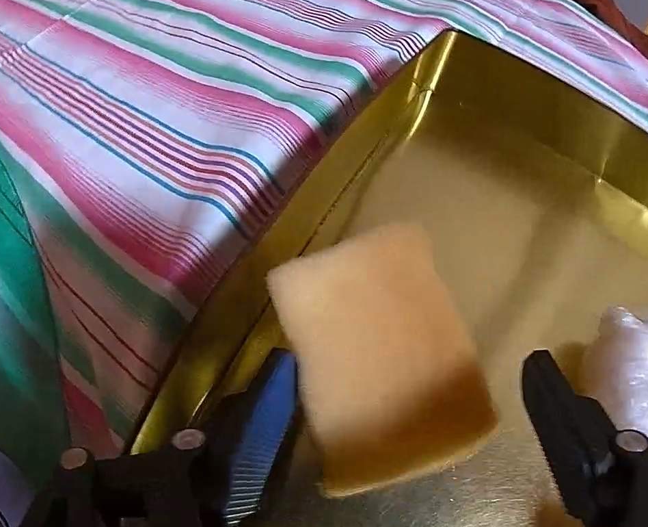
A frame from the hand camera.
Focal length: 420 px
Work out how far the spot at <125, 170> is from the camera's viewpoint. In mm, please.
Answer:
Roughly 196 mm.
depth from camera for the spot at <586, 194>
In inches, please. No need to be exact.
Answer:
Estimated at 9 in.
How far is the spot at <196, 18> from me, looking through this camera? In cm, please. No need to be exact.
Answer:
That's 27 cm.
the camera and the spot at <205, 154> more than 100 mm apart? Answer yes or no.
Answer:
yes
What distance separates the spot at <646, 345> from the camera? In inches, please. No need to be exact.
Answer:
5 in, roughly.
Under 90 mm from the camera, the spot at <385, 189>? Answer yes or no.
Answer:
no
